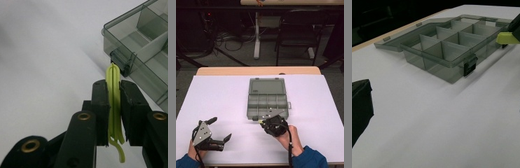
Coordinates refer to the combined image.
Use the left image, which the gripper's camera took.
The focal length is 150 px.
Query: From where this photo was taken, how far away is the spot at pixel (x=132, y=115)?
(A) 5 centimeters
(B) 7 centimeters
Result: (B)
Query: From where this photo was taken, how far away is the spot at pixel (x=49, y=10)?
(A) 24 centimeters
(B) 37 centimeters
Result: (A)
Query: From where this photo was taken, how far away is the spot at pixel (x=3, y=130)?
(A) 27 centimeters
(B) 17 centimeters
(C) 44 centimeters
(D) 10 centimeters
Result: (B)
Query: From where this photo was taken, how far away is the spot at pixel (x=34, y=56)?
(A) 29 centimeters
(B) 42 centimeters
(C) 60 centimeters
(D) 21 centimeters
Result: (D)
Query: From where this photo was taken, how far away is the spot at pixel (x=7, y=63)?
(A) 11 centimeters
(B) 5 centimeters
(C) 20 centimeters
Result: (C)
